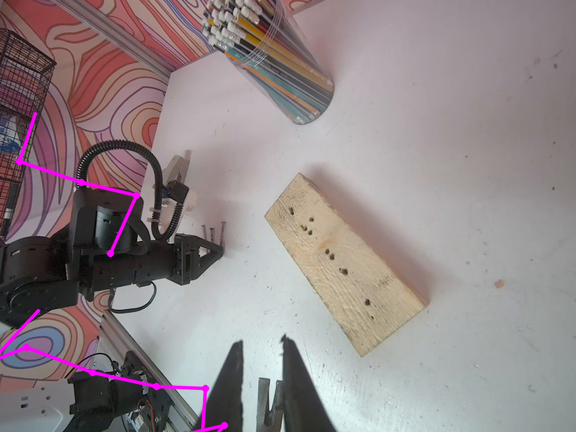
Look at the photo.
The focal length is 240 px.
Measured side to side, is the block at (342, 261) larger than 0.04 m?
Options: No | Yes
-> Yes
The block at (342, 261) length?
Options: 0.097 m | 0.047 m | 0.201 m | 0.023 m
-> 0.201 m
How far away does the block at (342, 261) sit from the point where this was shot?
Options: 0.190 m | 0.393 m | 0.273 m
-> 0.273 m
